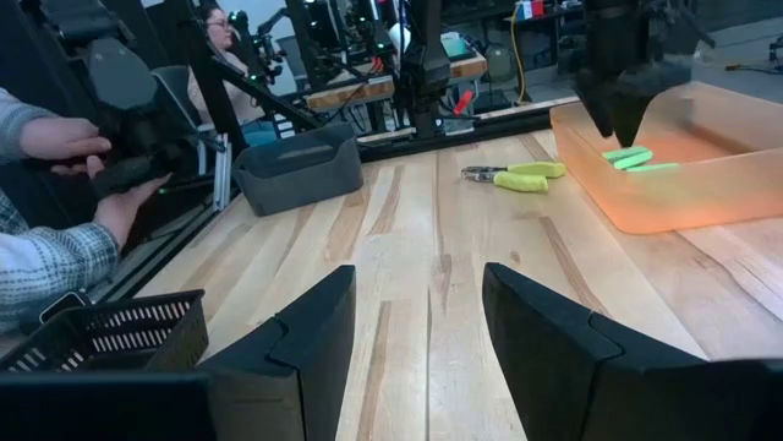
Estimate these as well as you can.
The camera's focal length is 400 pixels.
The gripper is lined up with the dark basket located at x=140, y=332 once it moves 24.4 cm to the left and 17.0 cm down.
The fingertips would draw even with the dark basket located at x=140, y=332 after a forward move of 21.2 cm.
